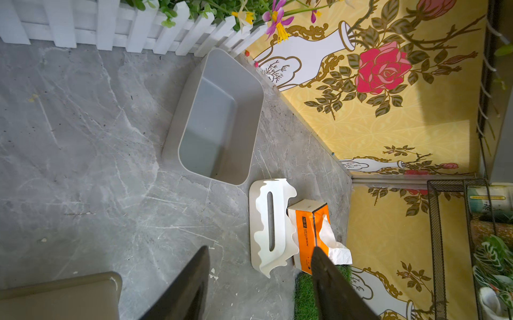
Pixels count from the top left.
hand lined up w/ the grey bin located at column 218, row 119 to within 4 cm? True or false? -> False
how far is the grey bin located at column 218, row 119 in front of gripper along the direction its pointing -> ~0.302 m
